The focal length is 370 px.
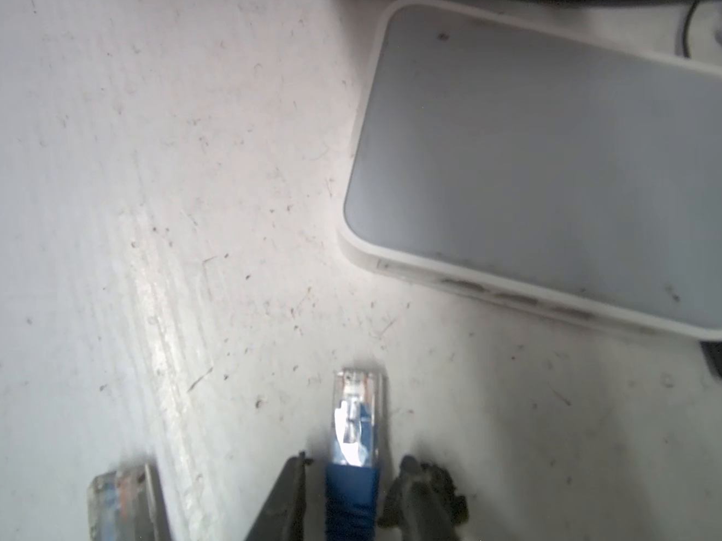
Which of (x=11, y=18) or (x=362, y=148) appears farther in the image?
(x=11, y=18)

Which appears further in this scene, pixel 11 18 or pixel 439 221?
pixel 11 18

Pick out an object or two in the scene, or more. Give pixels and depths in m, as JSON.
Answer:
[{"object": "blue plug", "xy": [354, 425], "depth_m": 0.097}]

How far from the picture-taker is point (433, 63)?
9.7 cm

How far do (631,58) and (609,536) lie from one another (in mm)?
126

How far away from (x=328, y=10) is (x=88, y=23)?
0.08 m

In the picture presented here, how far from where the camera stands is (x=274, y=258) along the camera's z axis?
109mm

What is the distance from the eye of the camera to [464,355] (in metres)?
0.11

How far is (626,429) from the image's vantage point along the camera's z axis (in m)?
0.11

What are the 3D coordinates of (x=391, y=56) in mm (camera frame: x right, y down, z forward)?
(8, -53, 97)

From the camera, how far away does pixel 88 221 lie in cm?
10.7

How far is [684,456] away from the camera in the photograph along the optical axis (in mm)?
111

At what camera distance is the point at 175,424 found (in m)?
0.10

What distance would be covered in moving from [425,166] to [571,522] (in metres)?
0.10

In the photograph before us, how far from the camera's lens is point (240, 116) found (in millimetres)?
115

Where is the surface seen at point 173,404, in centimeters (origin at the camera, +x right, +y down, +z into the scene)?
(-5.2, 3.5, 10.1)

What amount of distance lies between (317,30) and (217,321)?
0.309 feet
